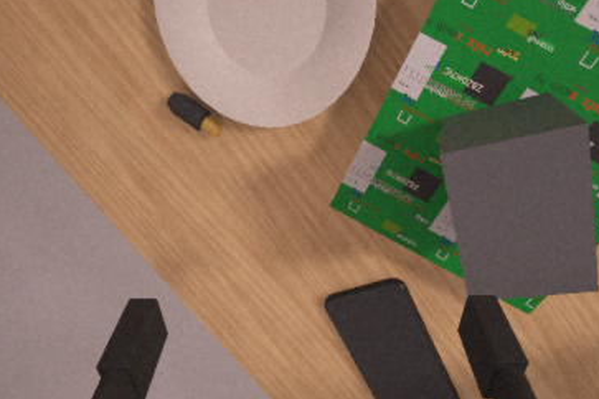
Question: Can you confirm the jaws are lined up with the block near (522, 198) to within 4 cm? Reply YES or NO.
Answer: NO.

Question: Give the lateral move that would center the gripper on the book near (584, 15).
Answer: Maybe 12.9 cm to the right.

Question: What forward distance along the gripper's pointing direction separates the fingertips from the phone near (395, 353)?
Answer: That'd be 11.6 cm.

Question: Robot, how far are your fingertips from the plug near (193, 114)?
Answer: 20.0 cm in a straight line.

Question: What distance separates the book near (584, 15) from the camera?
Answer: Depth: 19.7 cm.

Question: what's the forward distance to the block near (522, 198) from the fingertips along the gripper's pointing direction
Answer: 4.1 cm or so.

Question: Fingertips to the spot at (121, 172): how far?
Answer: roughly 27.3 cm

